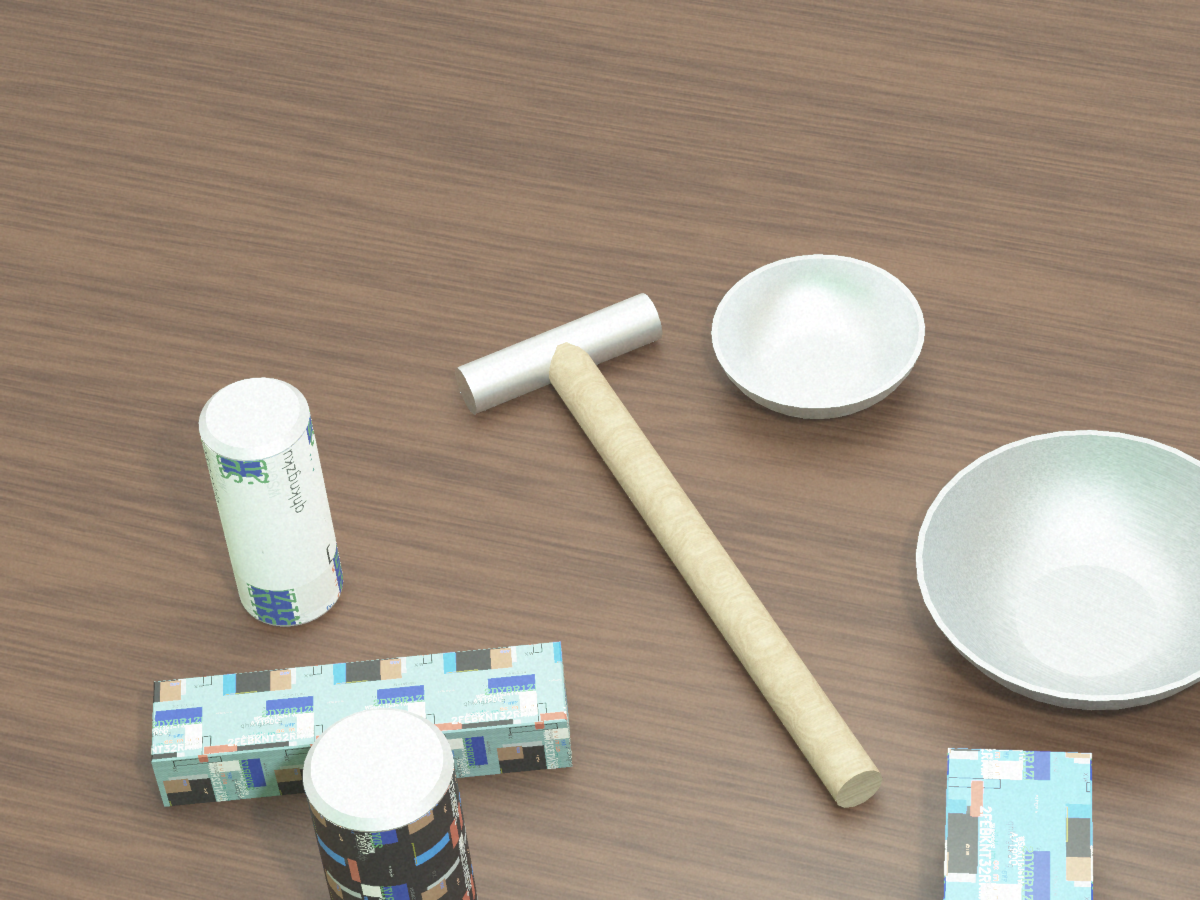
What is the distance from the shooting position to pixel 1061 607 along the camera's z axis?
1.55 m

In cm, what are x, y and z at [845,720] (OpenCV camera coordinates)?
(11.8, 13.1, 152.1)

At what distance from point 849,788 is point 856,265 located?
33.1 cm

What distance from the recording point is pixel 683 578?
1.59m

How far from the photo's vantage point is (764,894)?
4.783 ft

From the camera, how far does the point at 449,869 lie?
1.40 metres

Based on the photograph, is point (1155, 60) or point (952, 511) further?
point (1155, 60)

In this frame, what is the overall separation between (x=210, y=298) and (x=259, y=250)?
0.143ft

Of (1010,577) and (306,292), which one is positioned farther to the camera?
(306,292)

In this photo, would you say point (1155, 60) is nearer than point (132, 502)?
No

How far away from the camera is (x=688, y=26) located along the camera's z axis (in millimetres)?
1868

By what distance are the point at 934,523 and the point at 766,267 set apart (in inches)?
8.24

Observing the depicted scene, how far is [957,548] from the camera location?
1.55 meters

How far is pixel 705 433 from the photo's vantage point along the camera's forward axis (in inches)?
65.01

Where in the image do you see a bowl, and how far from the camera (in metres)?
(1071,568), 1.569 metres

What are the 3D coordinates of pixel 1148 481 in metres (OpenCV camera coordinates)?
(0.273, 0.016, 1.566)

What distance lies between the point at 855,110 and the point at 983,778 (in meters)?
0.53

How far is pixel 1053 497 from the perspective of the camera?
5.173ft
